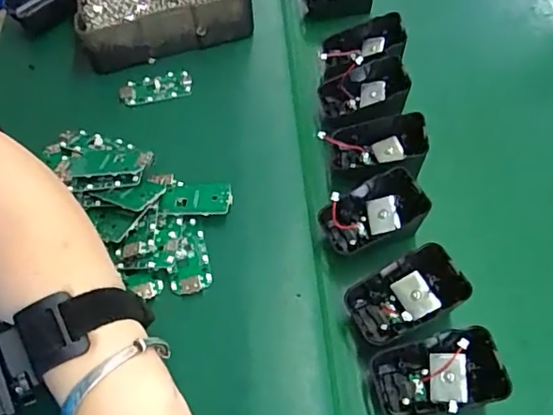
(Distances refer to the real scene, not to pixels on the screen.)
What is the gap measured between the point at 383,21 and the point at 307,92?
0.297 feet

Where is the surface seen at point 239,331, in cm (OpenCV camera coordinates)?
(-2.4, 8.2, 34.4)

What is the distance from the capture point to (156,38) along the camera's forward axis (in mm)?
503

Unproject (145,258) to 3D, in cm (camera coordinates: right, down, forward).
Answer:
(-9.2, 3.6, 36.6)

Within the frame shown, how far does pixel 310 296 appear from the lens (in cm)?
35.9

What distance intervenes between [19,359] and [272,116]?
0.28 meters

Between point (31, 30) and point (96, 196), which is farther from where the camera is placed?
point (31, 30)

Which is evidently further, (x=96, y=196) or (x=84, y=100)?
(x=84, y=100)

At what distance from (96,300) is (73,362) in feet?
0.11

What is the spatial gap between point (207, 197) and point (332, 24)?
0.24 metres

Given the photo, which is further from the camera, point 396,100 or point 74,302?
point 396,100

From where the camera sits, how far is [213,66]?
1.649 ft

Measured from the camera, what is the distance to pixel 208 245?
388 millimetres

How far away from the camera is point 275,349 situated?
335 mm

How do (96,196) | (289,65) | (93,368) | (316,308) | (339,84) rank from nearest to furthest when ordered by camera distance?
(93,368), (316,308), (96,196), (339,84), (289,65)

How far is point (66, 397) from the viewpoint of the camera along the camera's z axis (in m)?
0.25

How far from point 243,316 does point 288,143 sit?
16.1 centimetres

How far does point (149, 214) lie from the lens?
1.262ft

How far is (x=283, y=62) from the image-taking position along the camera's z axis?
507 mm

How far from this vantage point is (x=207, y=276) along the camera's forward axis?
36.4 cm

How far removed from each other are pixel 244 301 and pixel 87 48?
0.30 metres

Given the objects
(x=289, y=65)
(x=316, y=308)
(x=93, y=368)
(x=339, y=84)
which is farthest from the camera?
(x=289, y=65)

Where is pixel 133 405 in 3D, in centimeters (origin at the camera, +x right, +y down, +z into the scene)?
(-7.0, 9.7, 24.9)
